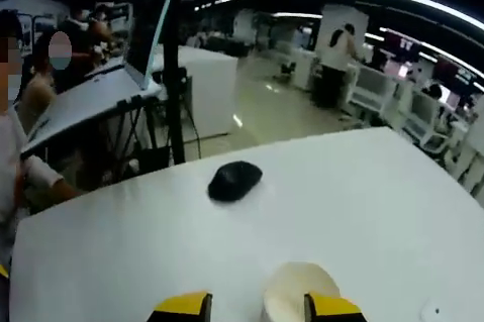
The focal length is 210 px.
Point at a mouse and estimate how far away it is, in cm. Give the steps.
Position in the image: (234, 179)
Edge pixels: (214, 199), (250, 163)
Size in the image = √((250 − 214)² + (199 − 163)²) = 51 px
Physical size ≈ 8.7 cm
Distance = focal length × physical size / size in the image = 210 × 8.7 / 51 = 35.8 cm
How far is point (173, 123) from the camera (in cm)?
50.3
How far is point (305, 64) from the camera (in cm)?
322.2
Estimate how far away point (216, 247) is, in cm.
27.4
